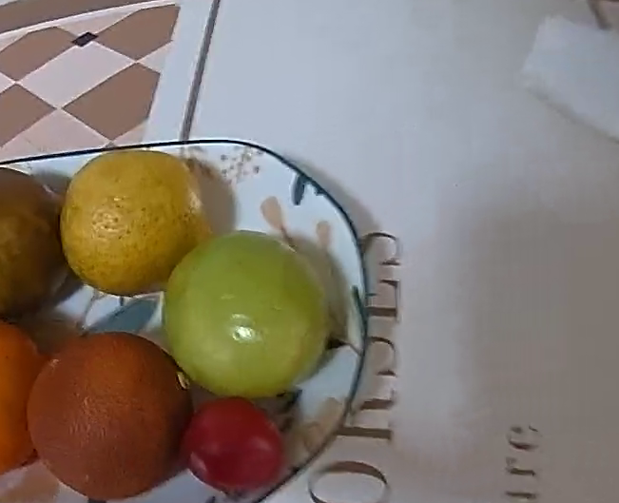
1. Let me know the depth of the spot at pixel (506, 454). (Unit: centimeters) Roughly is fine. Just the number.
19
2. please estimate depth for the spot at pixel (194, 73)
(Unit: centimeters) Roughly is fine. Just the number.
30
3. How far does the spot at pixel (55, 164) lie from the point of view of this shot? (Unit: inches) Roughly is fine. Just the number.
10
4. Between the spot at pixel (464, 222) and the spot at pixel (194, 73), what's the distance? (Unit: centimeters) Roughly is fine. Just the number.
16
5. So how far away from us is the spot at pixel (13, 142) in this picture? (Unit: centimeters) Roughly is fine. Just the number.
30
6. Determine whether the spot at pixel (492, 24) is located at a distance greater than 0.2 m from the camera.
yep
